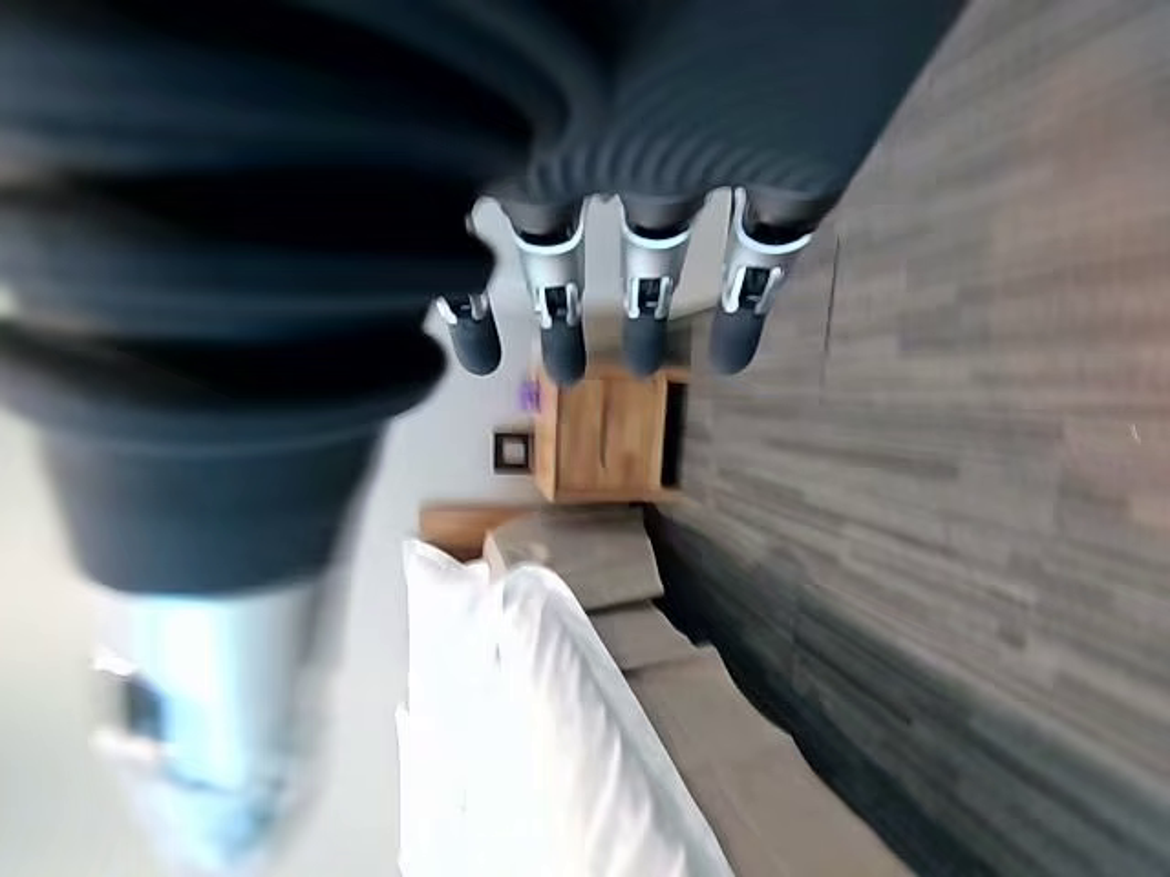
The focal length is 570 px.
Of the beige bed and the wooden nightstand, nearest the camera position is the beige bed.
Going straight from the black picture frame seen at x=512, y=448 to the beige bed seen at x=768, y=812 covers 132.3 centimeters.
